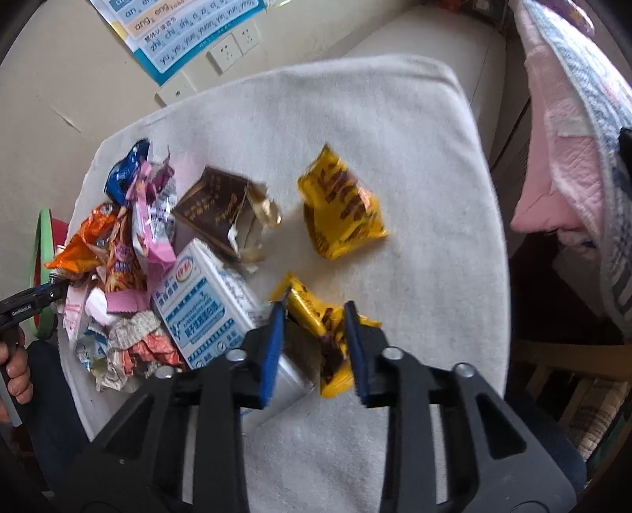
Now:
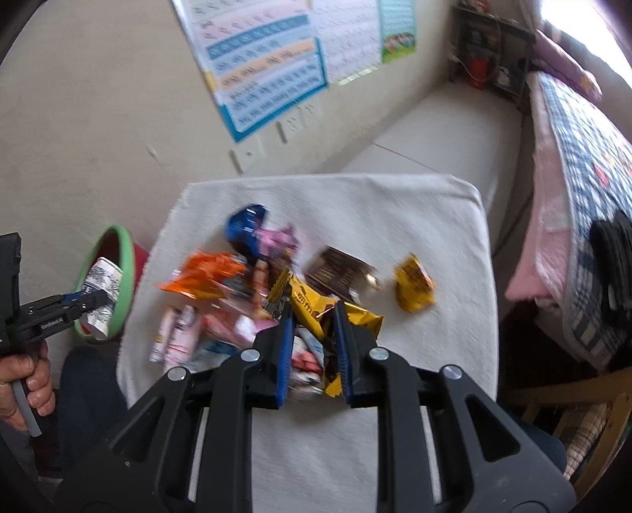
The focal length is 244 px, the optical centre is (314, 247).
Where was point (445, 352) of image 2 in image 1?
[413, 328]
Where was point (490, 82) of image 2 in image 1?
[467, 6]
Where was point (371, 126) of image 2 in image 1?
[329, 47]
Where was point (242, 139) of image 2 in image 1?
[167, 80]
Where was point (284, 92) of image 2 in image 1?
[210, 21]
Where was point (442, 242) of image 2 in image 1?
[398, 137]
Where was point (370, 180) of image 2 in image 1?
[286, 73]
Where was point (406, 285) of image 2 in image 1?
[321, 209]
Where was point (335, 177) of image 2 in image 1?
[241, 81]
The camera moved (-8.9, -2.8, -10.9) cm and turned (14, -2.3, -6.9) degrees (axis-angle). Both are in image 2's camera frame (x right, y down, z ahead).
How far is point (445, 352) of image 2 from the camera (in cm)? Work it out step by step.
Match in image 1: (413, 328)
Lens distortion: too large to triangulate
Depth by eye ≈ 22.5 cm
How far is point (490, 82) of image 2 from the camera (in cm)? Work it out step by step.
Match in image 1: (467, 6)
Lens distortion: too large to triangulate
Depth by eye ≈ 124.7 cm
